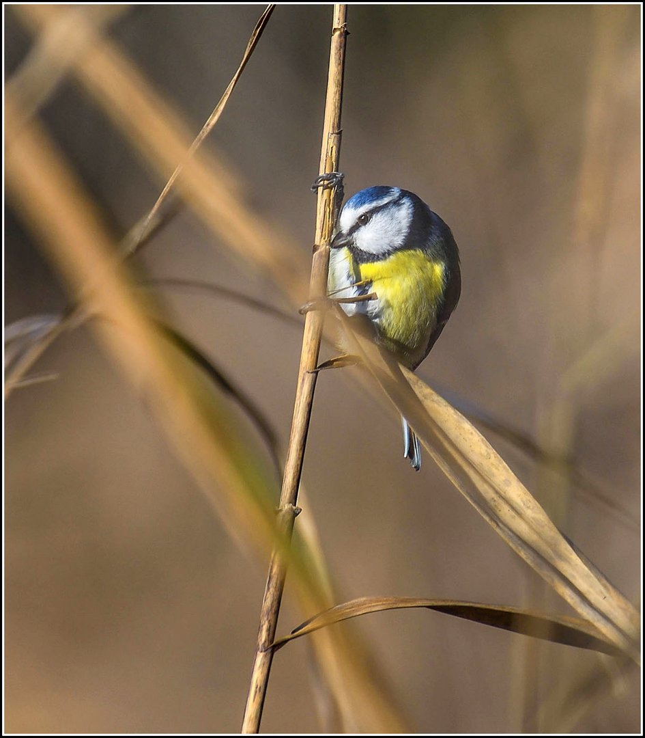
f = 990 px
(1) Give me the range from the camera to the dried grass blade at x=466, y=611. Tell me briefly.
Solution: In this image, the depth of the dried grass blade at x=466, y=611 is roughly 33.9 cm.
